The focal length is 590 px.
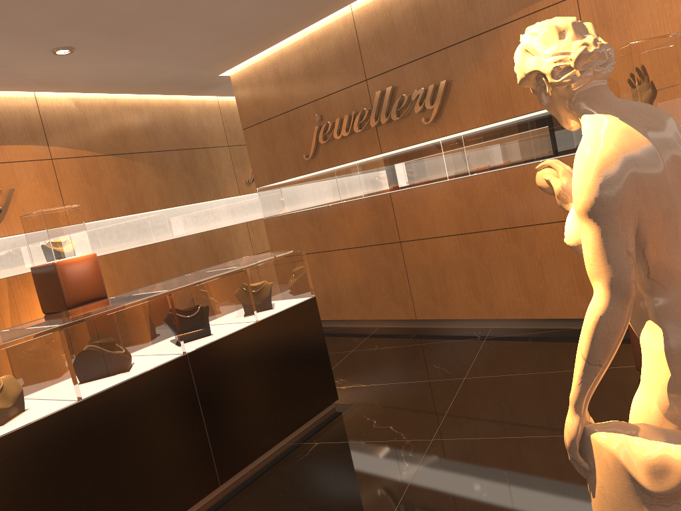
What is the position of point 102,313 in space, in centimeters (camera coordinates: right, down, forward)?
(-118, 29, 293)

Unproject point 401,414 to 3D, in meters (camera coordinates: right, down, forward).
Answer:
(0.41, 1.08, 3.99)

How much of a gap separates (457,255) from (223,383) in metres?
2.89

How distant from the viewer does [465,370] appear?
4575 millimetres

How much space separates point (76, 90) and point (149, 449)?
4.97 m

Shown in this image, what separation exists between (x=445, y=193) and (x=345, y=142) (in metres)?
1.34

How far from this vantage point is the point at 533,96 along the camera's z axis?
4.77 meters

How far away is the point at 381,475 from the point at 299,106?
4521 mm

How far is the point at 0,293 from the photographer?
5.88 m

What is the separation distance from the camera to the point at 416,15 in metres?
5.35

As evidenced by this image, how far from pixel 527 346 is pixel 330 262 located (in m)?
2.69

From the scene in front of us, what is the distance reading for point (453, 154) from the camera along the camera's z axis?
17.7 ft

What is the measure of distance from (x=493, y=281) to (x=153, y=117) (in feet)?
16.1

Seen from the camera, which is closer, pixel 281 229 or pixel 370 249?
pixel 370 249

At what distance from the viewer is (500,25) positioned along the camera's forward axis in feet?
15.9

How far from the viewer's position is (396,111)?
5683 mm

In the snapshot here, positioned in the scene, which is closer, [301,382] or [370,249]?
[301,382]

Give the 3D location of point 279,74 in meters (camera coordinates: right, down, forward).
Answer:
(-0.70, -2.07, 6.74)

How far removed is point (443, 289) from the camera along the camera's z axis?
583cm

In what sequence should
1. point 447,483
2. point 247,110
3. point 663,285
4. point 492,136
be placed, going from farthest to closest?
point 247,110, point 492,136, point 447,483, point 663,285

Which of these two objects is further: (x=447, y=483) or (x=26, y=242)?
(x=26, y=242)

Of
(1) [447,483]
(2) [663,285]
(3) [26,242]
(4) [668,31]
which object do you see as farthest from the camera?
(3) [26,242]

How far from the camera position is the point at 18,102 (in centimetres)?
626
